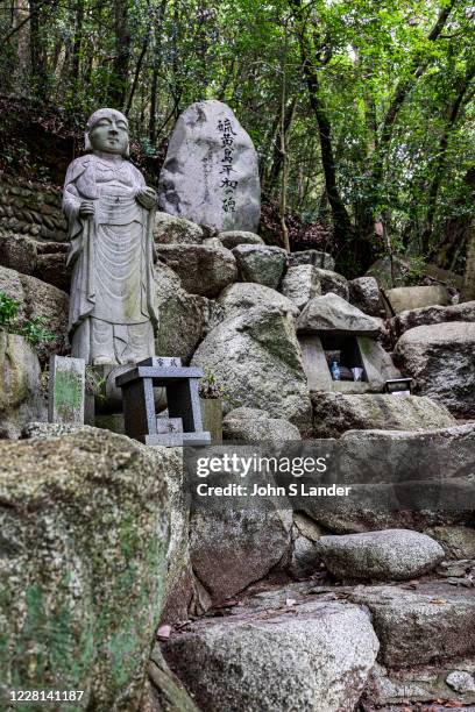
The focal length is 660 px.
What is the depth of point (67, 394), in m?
3.787
